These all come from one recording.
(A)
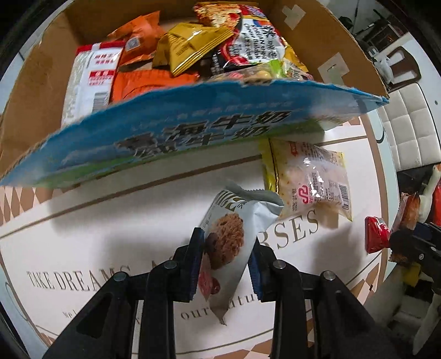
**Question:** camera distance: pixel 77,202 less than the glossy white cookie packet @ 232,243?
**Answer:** No.

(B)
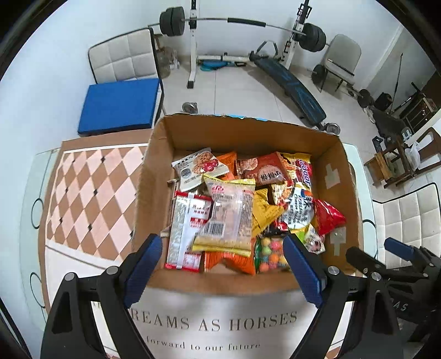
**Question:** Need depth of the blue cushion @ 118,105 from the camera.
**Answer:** 58.7 cm.

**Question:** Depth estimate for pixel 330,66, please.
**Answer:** 110.3 cm.

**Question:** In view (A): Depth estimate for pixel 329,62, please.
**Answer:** 10.2 cm.

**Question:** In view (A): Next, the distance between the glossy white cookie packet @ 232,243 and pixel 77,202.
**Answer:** 14.8 cm.

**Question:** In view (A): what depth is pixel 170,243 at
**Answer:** 13.0 cm.

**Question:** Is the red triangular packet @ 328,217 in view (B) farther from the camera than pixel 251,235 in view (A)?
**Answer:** Yes.

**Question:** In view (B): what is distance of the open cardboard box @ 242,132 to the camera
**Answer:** 24.4 cm.

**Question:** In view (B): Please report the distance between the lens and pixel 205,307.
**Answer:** 21.9 cm.

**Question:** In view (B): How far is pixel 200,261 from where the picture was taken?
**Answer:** 23.0 cm.

